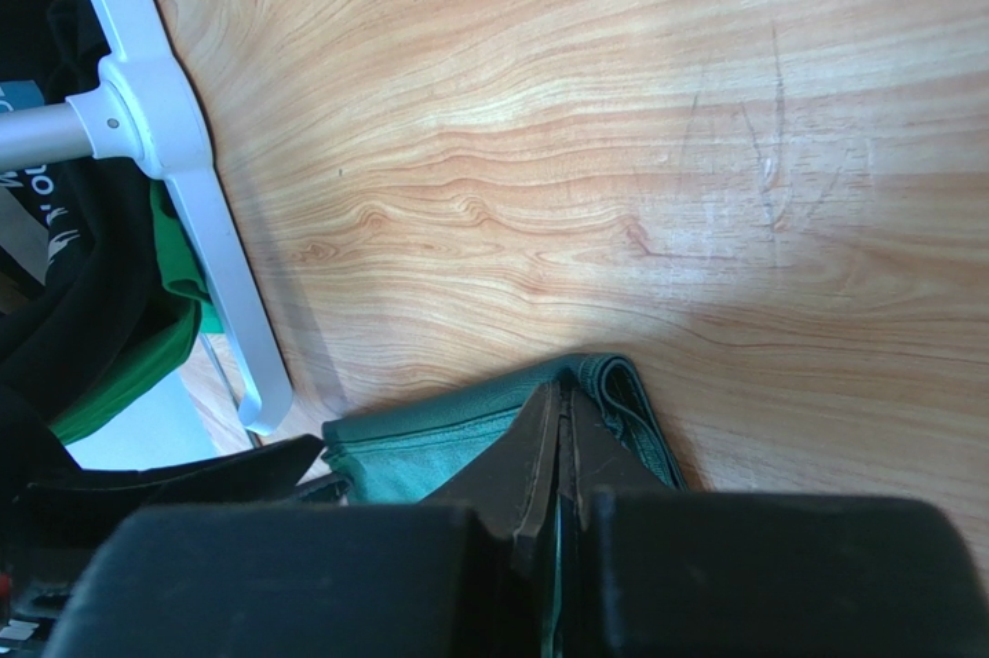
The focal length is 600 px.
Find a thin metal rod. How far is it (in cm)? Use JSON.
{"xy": [30, 138], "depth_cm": 26.0}
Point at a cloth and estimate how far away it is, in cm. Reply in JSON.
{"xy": [398, 450], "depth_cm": 25.2}
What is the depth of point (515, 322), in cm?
16.5
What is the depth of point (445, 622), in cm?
3.1
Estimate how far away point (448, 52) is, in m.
0.142
